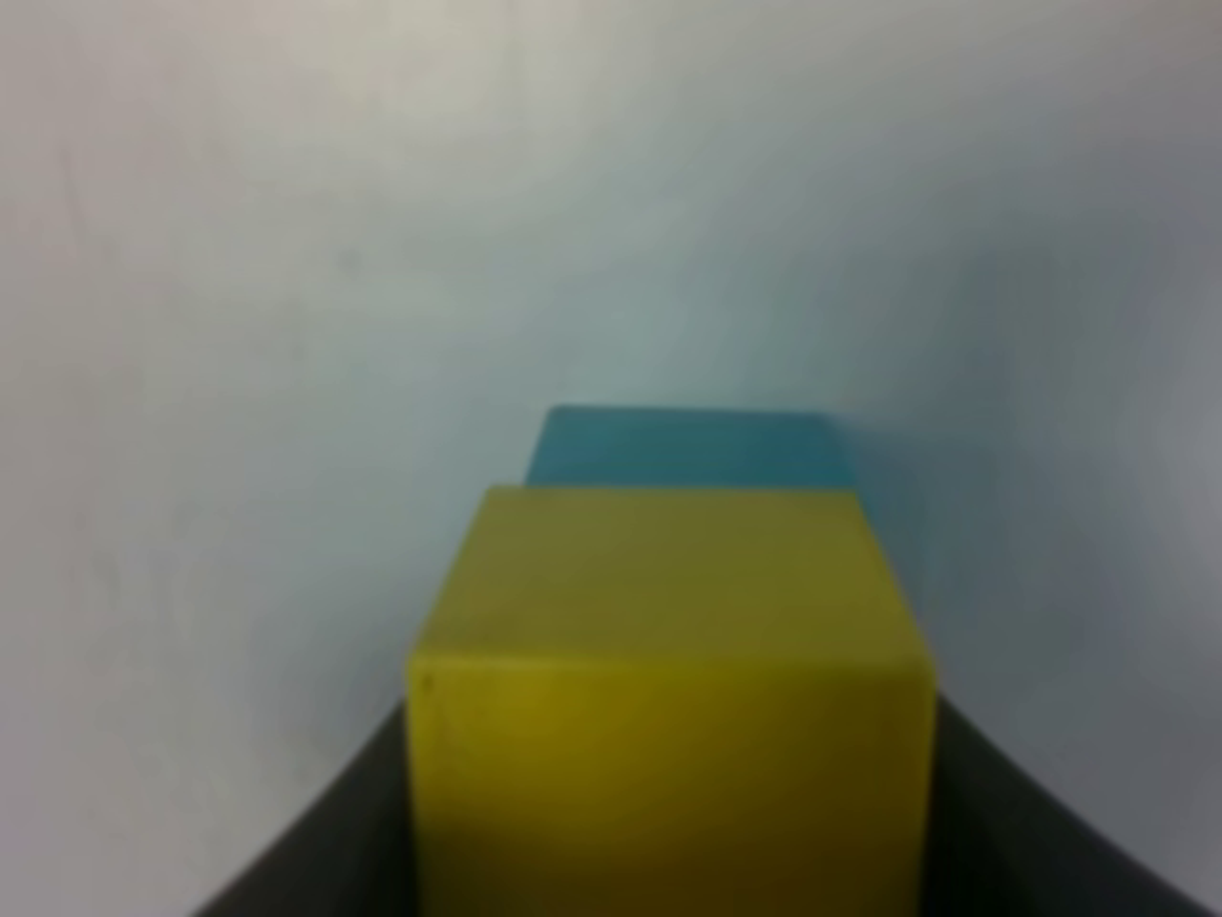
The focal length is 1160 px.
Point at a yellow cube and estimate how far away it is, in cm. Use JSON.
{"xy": [669, 690], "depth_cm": 9.5}
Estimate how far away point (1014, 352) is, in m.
0.166
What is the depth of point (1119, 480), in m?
0.171
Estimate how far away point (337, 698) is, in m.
0.181
